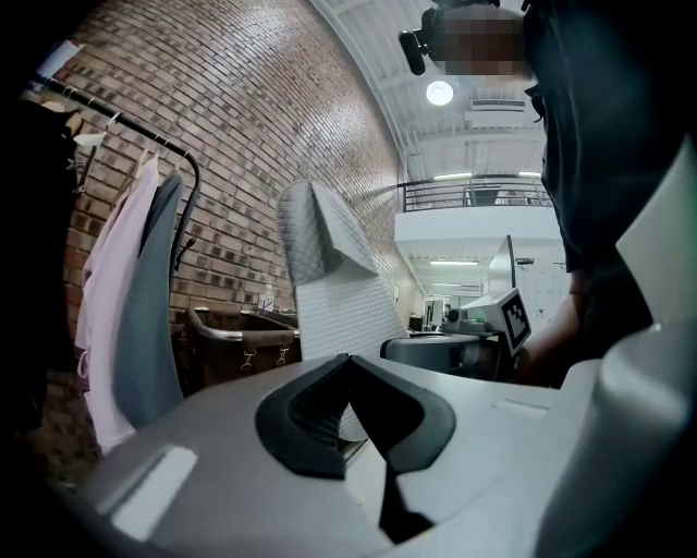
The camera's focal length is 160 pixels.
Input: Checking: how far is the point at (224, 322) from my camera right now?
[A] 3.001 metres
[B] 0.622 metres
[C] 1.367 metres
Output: [B]
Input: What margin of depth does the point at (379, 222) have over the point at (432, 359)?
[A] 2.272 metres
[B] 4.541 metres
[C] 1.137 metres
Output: [A]
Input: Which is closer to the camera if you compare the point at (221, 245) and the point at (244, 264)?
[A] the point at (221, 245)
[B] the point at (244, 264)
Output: [A]
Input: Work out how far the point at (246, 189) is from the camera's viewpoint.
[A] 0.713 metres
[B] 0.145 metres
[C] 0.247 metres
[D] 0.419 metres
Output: [A]
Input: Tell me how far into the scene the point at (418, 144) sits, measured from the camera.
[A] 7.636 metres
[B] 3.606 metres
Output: [B]
